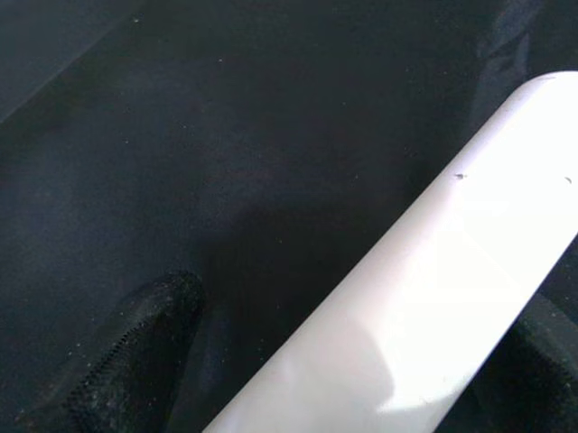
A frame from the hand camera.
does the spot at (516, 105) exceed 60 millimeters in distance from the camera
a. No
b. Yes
b
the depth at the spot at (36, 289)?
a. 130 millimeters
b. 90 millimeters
a
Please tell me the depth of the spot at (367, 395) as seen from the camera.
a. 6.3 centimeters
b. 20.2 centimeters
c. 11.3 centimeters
a
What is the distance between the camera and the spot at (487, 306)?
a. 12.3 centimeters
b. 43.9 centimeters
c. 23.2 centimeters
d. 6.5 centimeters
d
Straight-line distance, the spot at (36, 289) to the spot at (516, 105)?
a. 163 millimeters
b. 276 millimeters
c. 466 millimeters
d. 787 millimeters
a
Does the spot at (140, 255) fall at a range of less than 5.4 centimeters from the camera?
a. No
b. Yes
a
